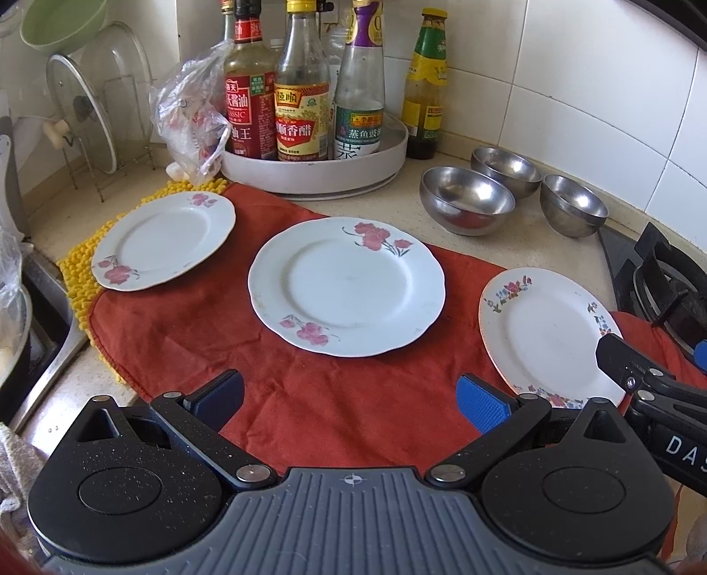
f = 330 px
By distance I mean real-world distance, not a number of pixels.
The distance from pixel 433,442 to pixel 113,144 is 549 mm.
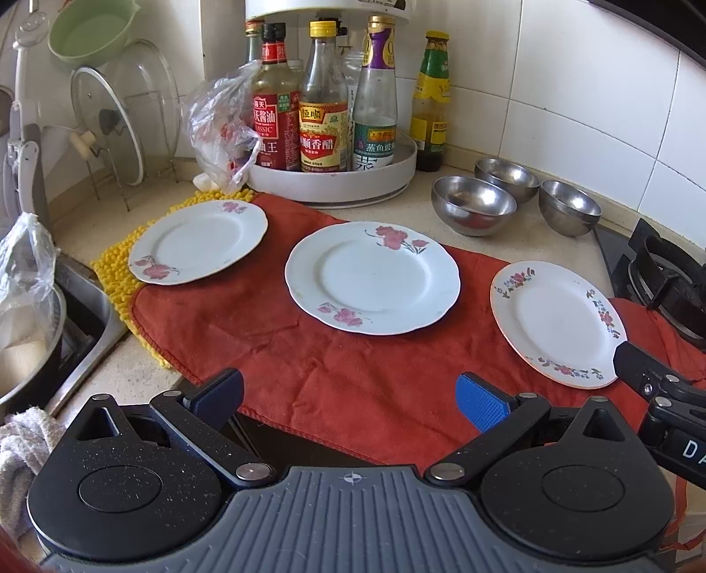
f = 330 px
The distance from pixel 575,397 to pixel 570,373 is 23 mm.
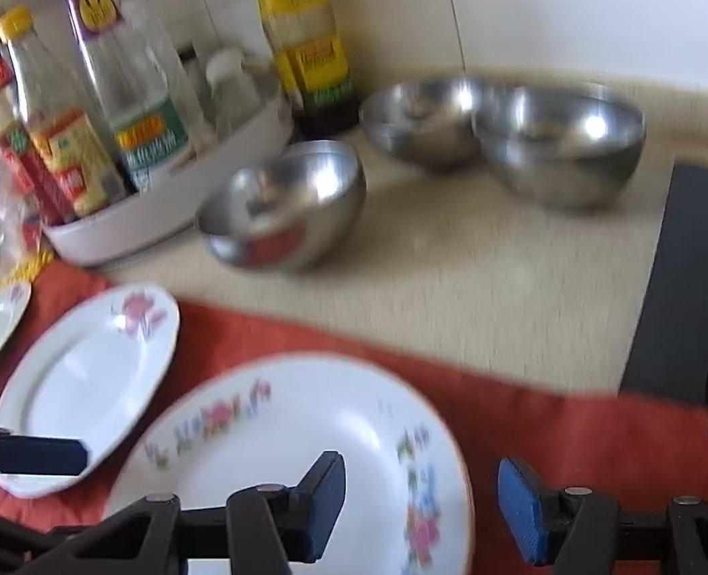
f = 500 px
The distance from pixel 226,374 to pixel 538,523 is 192 mm.
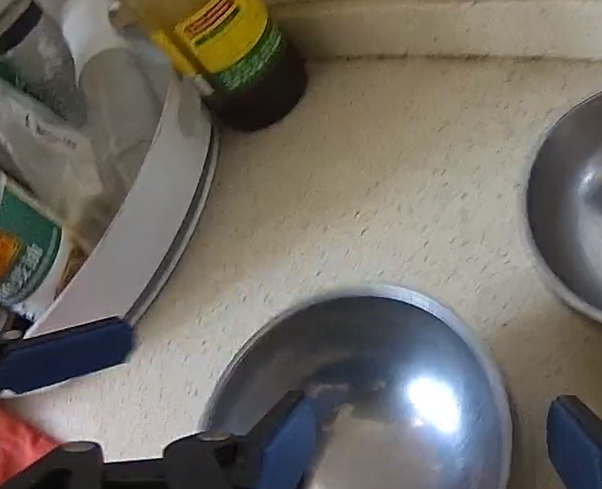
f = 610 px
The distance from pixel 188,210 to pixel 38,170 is 100 mm.
